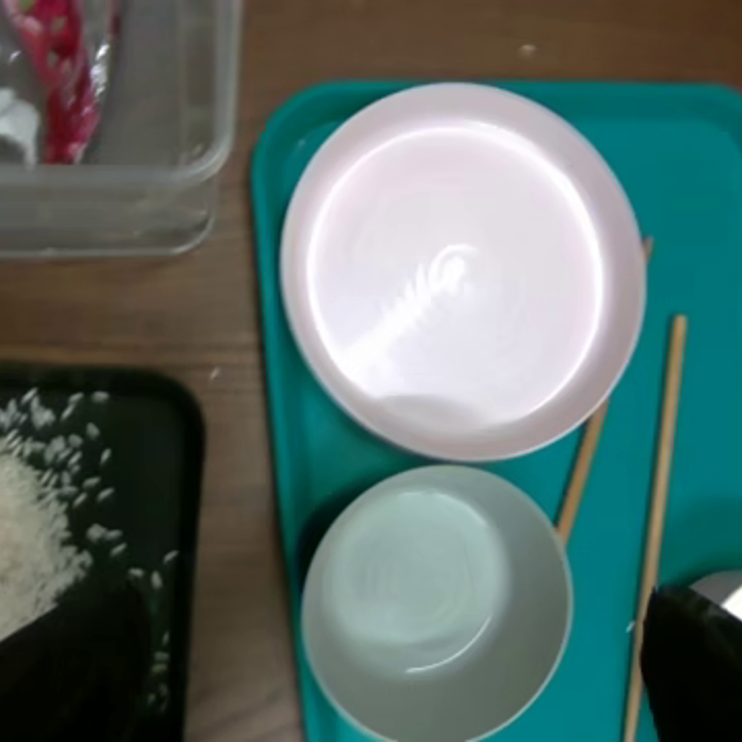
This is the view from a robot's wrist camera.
Measured from the camera, the black tray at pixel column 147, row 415 is 30.6cm away.
Horizontally, the black tray is offset from the gripper to the left.
